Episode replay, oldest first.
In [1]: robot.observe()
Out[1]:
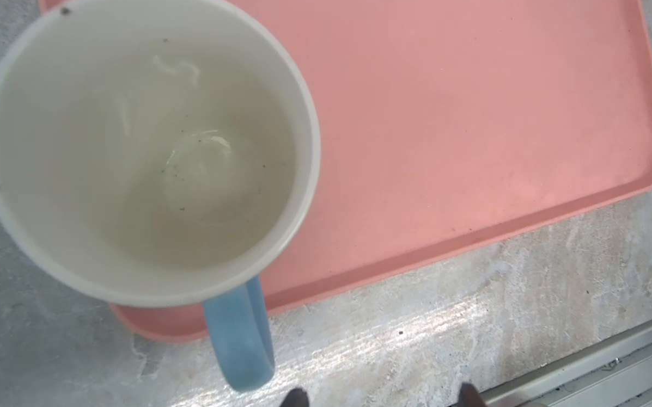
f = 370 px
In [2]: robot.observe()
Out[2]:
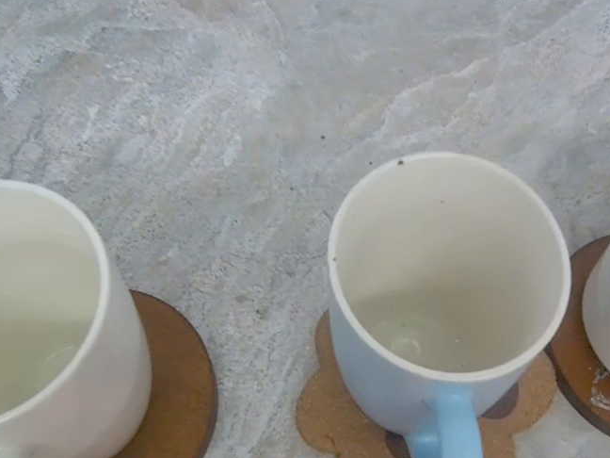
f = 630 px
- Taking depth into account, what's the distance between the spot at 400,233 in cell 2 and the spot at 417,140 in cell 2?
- It comes to 12.4 cm.
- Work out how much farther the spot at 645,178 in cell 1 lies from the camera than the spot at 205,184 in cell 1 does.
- My estimate is 4.6 cm.
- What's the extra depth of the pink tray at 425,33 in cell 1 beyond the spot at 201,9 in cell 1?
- About 11.6 cm further away.
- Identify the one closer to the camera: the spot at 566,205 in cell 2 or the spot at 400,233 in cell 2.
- Looks like the spot at 400,233 in cell 2.
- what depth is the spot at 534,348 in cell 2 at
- Estimated at 19.2 cm.
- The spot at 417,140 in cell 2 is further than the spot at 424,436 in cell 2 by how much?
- Roughly 15.5 cm.
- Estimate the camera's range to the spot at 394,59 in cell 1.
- Depth: 22.0 cm.
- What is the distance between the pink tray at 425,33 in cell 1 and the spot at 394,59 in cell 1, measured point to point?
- Straight line: 2.8 cm.
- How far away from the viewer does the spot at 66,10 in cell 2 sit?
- I'd estimate 42.6 cm.
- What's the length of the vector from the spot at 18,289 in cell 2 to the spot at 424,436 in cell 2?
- It's about 16.4 cm.
